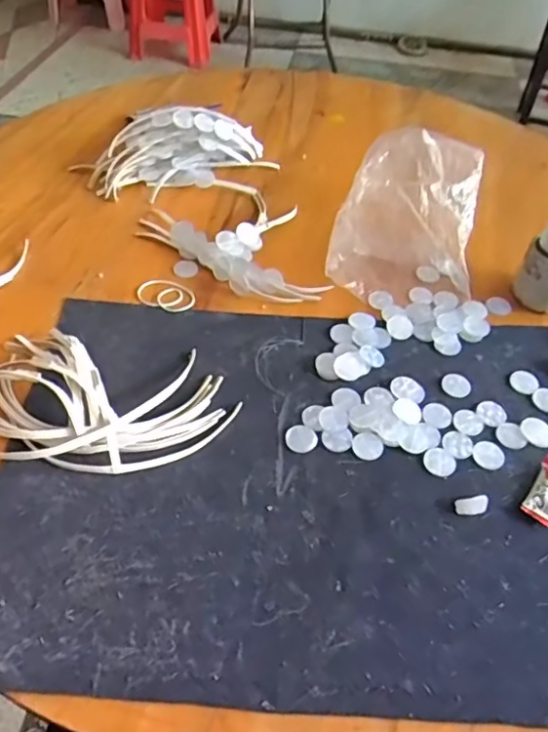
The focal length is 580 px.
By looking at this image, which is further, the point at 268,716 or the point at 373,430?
the point at 373,430

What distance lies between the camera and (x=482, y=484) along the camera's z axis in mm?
465

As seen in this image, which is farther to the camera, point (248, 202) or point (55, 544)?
point (248, 202)

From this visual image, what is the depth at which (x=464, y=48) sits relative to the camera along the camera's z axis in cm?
241.5

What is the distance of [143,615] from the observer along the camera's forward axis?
1.274 feet

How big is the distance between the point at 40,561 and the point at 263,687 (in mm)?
174

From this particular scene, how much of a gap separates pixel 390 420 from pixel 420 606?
149mm

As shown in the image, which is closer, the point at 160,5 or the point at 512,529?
the point at 512,529

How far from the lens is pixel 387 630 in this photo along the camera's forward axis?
38.9 cm

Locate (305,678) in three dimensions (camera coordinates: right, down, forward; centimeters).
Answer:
(2.0, 19.6, 36.6)

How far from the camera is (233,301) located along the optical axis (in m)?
0.591

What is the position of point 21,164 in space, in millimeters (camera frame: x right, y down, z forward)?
(-314, -251, 728)

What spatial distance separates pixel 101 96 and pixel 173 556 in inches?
27.98

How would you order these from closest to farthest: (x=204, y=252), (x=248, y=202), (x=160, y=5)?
1. (x=204, y=252)
2. (x=248, y=202)
3. (x=160, y=5)

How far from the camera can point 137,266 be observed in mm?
612

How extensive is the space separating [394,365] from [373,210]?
0.180 meters

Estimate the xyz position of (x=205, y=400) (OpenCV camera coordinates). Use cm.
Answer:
(-5.9, 3.0, 50.2)

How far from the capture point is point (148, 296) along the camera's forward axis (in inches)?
23.05

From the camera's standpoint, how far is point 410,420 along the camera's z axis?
1.643ft

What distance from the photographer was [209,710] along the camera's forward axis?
355mm

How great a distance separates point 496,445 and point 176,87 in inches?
27.91

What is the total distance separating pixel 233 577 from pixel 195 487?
76mm

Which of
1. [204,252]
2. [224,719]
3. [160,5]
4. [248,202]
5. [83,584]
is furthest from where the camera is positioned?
[160,5]
